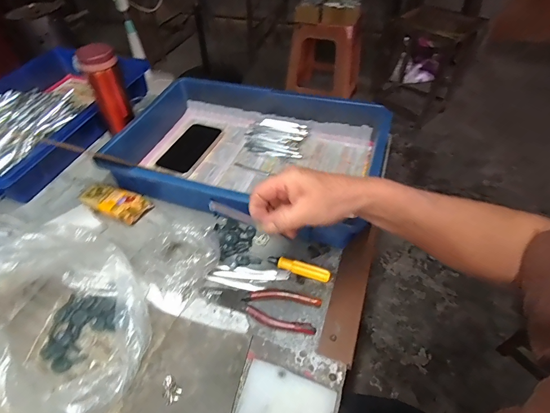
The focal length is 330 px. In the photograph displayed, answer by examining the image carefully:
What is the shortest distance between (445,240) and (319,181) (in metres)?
0.14

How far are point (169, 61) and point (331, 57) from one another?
1.28 meters

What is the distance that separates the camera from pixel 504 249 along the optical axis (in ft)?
1.03

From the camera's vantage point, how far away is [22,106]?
588 mm

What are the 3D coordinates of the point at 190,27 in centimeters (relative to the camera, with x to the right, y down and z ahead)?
(-57.1, -119.6, 212.7)

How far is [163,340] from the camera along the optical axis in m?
0.38

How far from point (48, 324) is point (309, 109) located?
0.54 meters

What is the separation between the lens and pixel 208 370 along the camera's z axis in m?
0.36

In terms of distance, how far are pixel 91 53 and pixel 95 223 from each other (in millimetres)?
272

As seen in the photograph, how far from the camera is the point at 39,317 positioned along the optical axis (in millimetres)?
395

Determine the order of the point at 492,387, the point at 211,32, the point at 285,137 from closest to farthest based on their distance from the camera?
the point at 285,137, the point at 492,387, the point at 211,32

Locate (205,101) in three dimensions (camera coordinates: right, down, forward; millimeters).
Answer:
(-148, -224, 681)

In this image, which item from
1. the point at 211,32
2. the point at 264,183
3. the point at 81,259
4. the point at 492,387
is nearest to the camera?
the point at 264,183

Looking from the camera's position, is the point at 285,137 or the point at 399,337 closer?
the point at 285,137

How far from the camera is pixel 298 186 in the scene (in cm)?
30.6

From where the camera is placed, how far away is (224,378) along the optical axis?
0.35 metres

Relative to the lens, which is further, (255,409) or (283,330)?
(283,330)

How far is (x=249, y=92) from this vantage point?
0.63 meters

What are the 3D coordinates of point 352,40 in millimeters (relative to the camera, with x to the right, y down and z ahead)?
(354, -771, 1547)

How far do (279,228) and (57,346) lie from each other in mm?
297

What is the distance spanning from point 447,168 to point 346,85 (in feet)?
2.06

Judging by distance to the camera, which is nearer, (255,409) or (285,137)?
(255,409)

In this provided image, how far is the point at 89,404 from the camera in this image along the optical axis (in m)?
0.31
